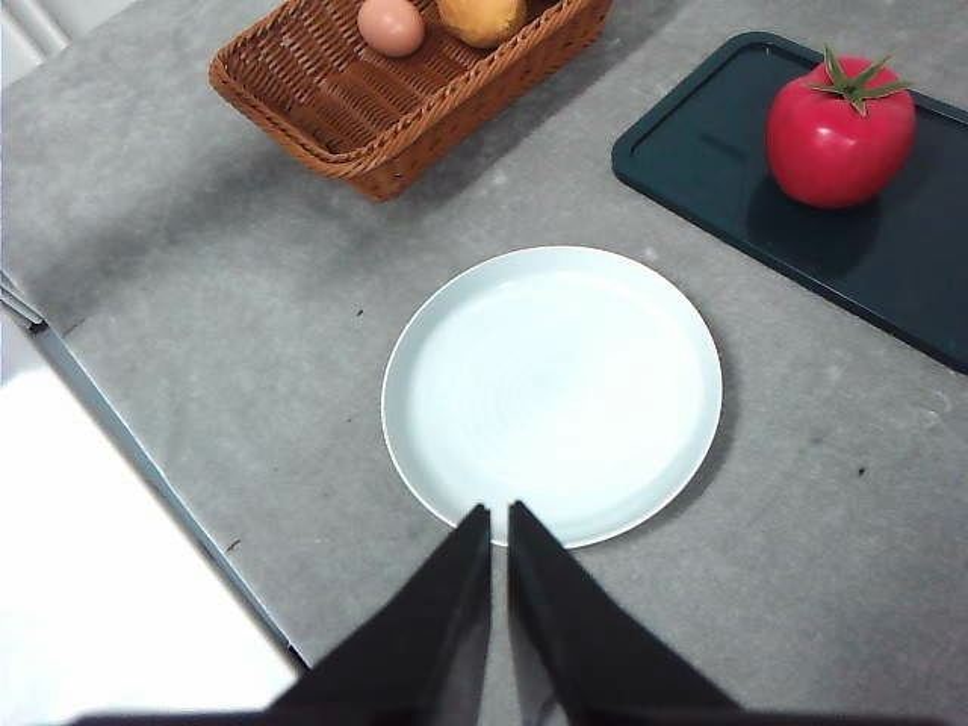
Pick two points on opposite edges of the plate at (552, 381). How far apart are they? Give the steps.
Real size ~ 18.4 cm
Opposite edges: (383, 397), (720, 397)
Size in the image = 720 - 383 = 337 px
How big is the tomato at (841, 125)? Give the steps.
Real size ~ 8.2 cm
Opposite edges: (826, 206), (854, 57)
Size in the image = sqrt((854 - 826)**2 + (206 - 57)**2) = 152 px
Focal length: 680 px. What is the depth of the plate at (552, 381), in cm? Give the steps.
Depth = focal length * real size / size in the image = 680 * 18.4 / 337 = 37.1 cm
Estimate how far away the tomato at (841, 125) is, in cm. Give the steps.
Depth = focal length * real size / size in the image = 680 * 8.2 / 152 = 36.7 cm
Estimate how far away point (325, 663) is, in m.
0.074
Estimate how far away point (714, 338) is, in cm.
38.7
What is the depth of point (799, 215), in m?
0.411
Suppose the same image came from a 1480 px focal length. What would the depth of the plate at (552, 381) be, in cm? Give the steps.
Depth = focal length * real size / size in the image = 1480 * 18.4 / 337 = 80.8 cm
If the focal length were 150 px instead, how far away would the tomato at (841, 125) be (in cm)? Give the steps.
Depth = focal length * real size / size in the image = 150 * 8.2 / 152 = 8.1 cm
